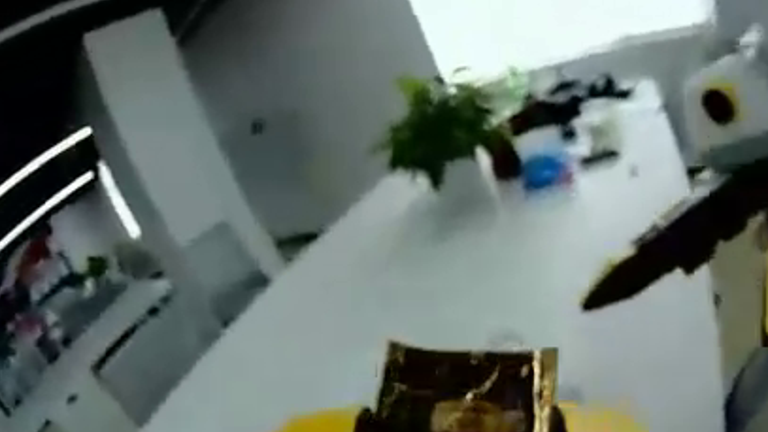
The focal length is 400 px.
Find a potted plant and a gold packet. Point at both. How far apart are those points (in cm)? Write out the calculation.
Potted plant: at (448, 123), depth ≈ 102.5 cm
Gold packet: at (465, 415), depth ≈ 12.0 cm
Offset across the image ≈ 35.6 cm
Depth offset = 102.5 - 12.0 = 90.5 cm
Distance = √(offset across the image² + depth offset²) = √(35.6² + 90.5²) = 97.3 cm
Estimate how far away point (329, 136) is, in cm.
284.0
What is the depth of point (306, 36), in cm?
246.0
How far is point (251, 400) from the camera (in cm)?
69.3
